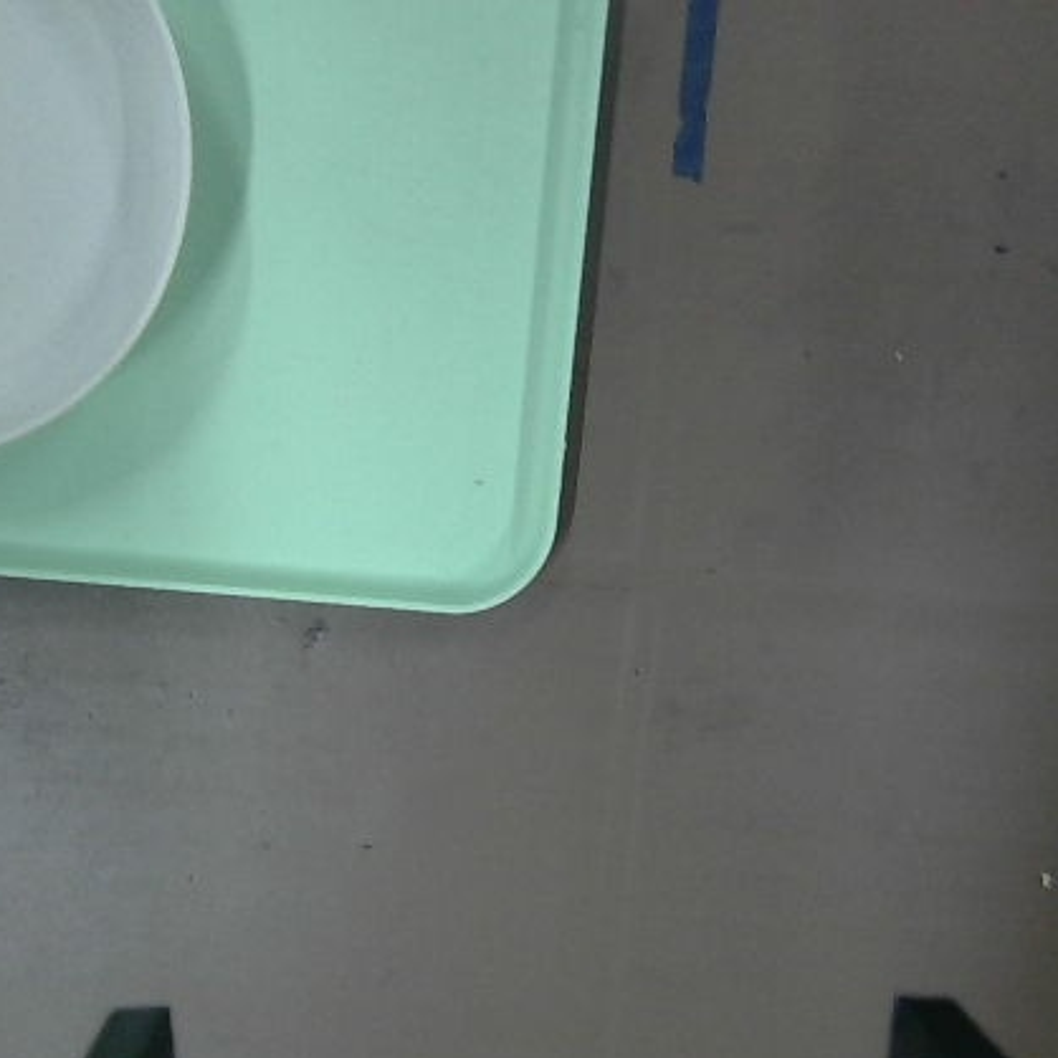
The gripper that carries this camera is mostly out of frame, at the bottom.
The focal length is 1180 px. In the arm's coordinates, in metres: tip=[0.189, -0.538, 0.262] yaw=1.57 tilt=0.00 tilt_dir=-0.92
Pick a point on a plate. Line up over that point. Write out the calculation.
Plate: pixel (59, 99)
Where the gripper would land: (475, 684)
Gap right in the image ≈ -0.132 m
Gap up in the image ≈ 0.201 m
Image right, in the arm's axes = (cos(yaw), sin(yaw)) = (cos(1.57), sin(1.57)) = (0.001, 1.000)
Image up, in the arm's axes = (-sin(yaw), cos(yaw)) = (-1.000, 0.001)
Move = gap right × image right + gap up × image up = -0.132 × (0.001, 1.000) + 0.201 × (-1.000, 0.001) = (-0.201, -0.132) m
Goal = tip + move = (0.189, -0.538) + (-0.201, -0.132) = (-0.012, -0.670) m
Distance to move = √((-0.201)² + (-0.132)²) = 0.240 m
Lined up before the move (within 0.02 m)? 0.240 ≥ 0.02, so no
